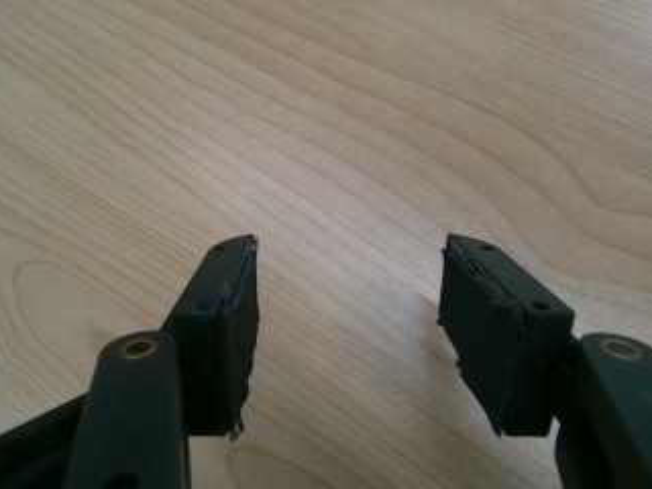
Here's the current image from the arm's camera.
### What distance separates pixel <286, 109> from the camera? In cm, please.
Roughly 16 cm from the viewpoint.

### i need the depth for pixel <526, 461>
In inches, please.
It's about 4 in away.

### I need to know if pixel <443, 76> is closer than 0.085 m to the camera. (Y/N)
N

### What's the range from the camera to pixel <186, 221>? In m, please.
Around 0.15 m.

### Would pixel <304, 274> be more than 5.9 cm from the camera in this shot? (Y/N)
Y

